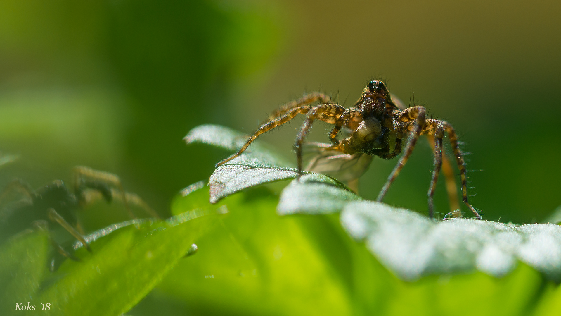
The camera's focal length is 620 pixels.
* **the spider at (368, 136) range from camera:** 3.9 cm
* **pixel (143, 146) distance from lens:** 5.6 cm
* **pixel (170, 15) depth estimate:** 5.7 cm
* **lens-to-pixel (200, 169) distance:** 5.5 cm
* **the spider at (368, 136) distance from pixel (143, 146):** 2.5 cm
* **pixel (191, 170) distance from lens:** 5.6 cm
